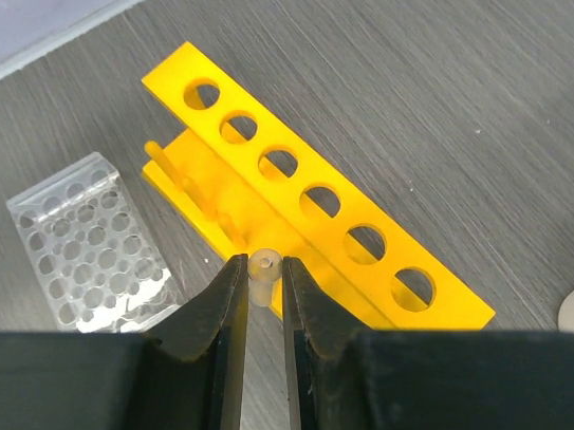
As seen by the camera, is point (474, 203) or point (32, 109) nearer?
point (474, 203)

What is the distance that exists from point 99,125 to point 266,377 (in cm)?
24.2

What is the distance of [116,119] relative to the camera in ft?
1.119

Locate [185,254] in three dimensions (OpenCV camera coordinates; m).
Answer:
(-0.076, 0.029, 0.307)

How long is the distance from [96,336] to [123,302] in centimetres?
25.4

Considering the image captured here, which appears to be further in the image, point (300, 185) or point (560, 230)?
point (560, 230)

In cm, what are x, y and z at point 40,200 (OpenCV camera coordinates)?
(-17.4, -1.0, 28.6)

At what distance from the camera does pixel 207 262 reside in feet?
1.000

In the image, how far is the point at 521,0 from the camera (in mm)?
358

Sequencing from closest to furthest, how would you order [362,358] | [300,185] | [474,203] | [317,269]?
[362,358]
[300,185]
[317,269]
[474,203]

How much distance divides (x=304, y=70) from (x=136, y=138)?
15.0 centimetres

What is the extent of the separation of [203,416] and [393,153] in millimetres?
290

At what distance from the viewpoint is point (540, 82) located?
336mm

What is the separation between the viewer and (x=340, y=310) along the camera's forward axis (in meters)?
0.094

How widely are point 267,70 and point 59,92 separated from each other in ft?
0.596

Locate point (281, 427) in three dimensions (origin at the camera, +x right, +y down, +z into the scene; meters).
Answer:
(-0.004, 0.140, 0.272)

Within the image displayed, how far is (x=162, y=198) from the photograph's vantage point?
0.320m

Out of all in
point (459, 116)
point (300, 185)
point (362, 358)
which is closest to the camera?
point (362, 358)

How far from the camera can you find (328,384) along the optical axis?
0.167 ft

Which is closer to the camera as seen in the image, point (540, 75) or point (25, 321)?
point (25, 321)

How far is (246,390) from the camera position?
0.279m

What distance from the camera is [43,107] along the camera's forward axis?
0.347 metres

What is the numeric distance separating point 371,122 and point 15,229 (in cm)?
29.4
